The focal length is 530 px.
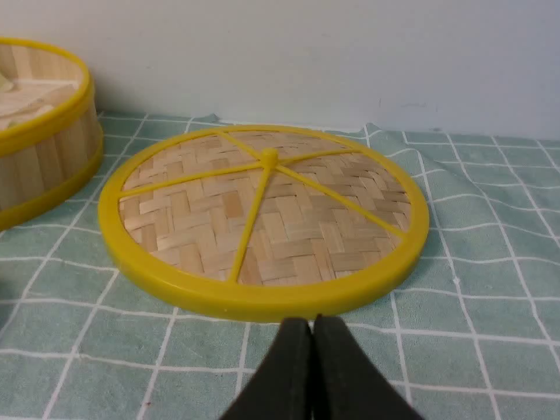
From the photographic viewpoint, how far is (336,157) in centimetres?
46.0

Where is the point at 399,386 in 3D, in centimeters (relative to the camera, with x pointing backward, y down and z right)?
(-29.0, 9.8, 6.6)

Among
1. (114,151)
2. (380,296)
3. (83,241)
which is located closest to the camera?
(380,296)

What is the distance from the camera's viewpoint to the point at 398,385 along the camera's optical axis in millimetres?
291

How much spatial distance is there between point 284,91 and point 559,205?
28.6 centimetres

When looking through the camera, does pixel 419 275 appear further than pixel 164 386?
Yes

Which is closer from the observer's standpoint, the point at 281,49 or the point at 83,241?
the point at 83,241

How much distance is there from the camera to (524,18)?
501 millimetres

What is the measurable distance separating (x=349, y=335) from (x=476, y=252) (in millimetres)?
318

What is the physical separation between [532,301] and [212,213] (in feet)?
0.74

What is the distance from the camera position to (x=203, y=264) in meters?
0.34

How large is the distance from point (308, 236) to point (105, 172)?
0.21 m

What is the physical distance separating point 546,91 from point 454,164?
13.5cm

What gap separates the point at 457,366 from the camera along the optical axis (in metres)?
0.30

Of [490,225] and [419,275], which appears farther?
[490,225]

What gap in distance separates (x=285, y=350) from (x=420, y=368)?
0.23m

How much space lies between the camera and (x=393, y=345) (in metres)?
0.31

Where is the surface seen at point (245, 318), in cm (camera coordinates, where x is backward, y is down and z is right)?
(-32.7, 6.8, -2.1)

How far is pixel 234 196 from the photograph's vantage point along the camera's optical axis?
1.291 feet

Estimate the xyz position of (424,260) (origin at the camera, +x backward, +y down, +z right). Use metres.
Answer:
(-0.382, 0.037, 0.106)

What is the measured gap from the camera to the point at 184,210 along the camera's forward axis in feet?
1.27

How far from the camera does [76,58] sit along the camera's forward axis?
0.51 m

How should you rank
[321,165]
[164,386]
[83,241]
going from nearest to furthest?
[164,386] → [83,241] → [321,165]
